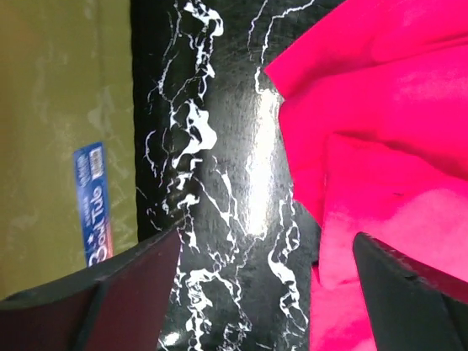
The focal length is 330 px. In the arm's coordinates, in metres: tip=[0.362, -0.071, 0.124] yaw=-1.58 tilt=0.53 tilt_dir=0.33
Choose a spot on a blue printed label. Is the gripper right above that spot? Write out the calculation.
Blue printed label: at (94, 204)
Going straight down, the gripper lands at: (296, 173)
Gap right in the image ≈ -0.120 m
Gap up in the image ≈ -0.007 m
Image right, in the arm's axes = (cos(yaw), sin(yaw)) = (cos(-1.58), sin(-1.58)) = (-0.009, -1.000)
Image up, in the arm's axes = (-sin(yaw), cos(yaw)) = (1.000, -0.009)
Move = gap right × image right + gap up × image up = -0.120 × (-0.009, -1.000) + (-0.007) × (1.000, -0.009) = (-0.006, 0.120) m
Goal = tip + move = (0.362, -0.071) + (-0.006, 0.120) = (0.356, 0.049) m
Length of the move = √((-0.006)² + 0.120²) = 0.120 m
Lined up (within 0.02 m)? 0.120 ≥ 0.02, so no
